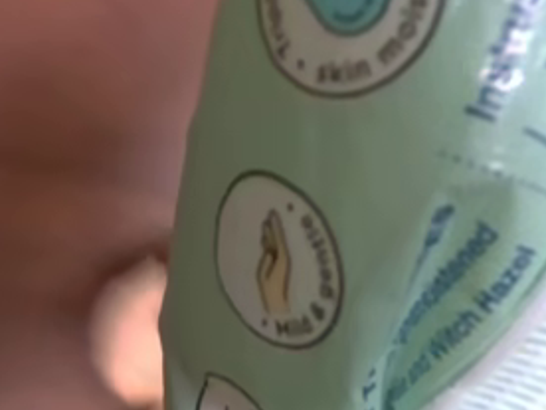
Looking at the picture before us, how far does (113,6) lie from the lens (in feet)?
1.448

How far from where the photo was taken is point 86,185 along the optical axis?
43.5cm

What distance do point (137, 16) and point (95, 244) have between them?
15.7cm

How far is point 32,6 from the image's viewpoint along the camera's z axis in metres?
0.431

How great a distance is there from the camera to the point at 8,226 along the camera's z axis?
1.391 feet

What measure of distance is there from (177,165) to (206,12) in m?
0.109

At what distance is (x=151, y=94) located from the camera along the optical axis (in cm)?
44.5

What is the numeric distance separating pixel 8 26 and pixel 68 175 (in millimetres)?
103

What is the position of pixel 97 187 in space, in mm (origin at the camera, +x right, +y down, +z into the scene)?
(-116, -12, 436)

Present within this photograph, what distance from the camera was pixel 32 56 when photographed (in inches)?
16.91

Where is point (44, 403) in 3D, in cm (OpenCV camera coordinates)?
(-14.8, 12.9, 42.5)

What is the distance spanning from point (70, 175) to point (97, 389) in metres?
0.143

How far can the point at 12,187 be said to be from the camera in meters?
0.425

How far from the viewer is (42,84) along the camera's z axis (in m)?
0.430

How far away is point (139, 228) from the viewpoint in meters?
0.441

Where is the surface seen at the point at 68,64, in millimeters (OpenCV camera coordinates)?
(-136, -93, 434)

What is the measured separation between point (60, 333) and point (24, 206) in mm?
86
